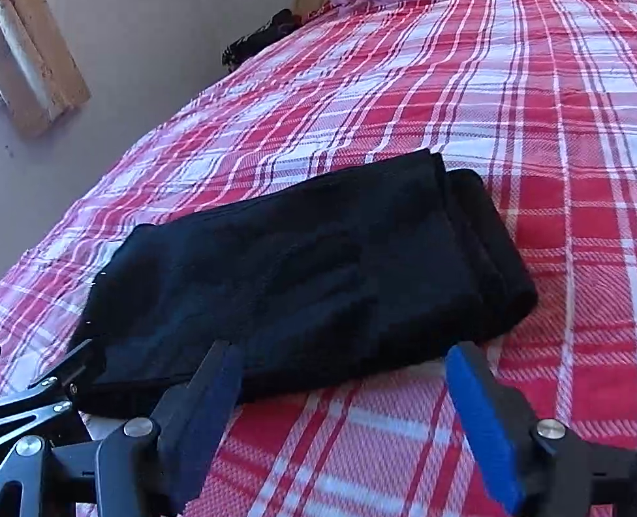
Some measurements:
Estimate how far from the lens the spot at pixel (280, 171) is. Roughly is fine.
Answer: ~39 centimeters
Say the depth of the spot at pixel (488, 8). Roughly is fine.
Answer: ~72 centimeters
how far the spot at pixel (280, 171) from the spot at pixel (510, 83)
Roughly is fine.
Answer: ~28 centimeters
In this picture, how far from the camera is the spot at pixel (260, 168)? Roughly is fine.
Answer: ~41 centimeters
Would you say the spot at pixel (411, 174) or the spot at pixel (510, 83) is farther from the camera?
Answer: the spot at pixel (510, 83)
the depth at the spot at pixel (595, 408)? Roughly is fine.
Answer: ~14 centimeters
